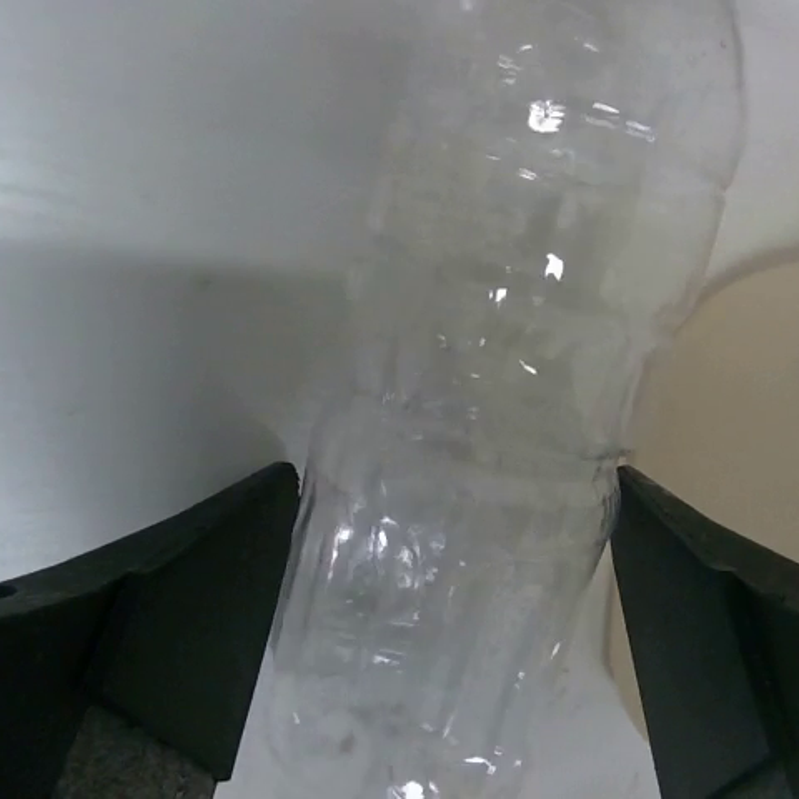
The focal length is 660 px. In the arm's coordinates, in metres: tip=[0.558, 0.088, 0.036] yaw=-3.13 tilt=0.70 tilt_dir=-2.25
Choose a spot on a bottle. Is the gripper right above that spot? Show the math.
Bottle: at (565, 142)
Spot straight below the gripper: (440, 471)
Gap right in the picture ≈ 0.032 m
Gap up in the picture ≈ 0.072 m
Picture right, in the arm's axes = (cos(yaw), sin(yaw)) = (cos(-3.13), sin(-3.13)) = (-1.000, -0.012)
Picture up, in the arm's axes = (-sin(yaw), cos(yaw)) = (0.012, -1.000)
Move = gap right × picture right + gap up × picture up = 0.032 × (-1.000, -0.012) + 0.072 × (0.012, -1.000) = (-0.031, -0.072) m
New position = tip + move = (0.558, 0.088) + (-0.031, -0.072) = (0.527, 0.016) m
Length of the move = √((-0.031)² + (-0.072)²) = 0.078 m
Lined up (within 0.02 m)? 0.078 ≥ 0.02, so no
